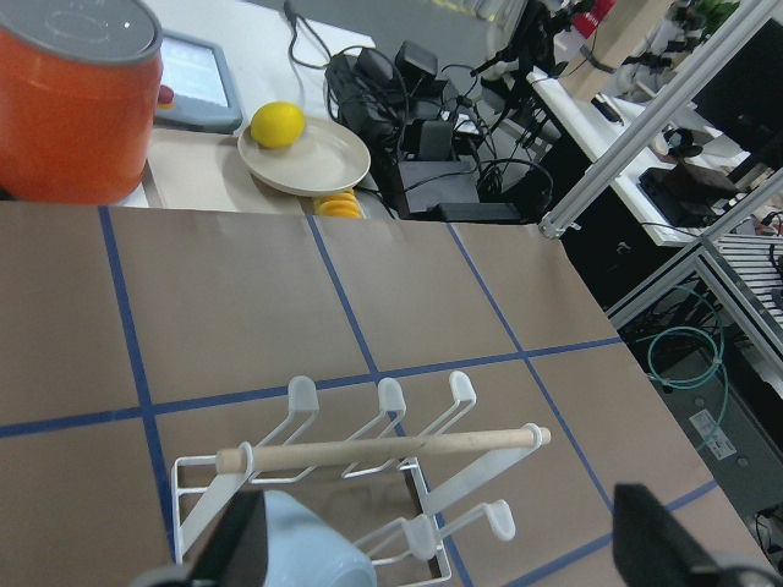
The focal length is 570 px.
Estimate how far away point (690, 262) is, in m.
1.392
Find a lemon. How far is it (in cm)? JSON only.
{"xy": [278, 121], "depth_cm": 84.1}
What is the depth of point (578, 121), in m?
1.677
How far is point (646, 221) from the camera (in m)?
1.462
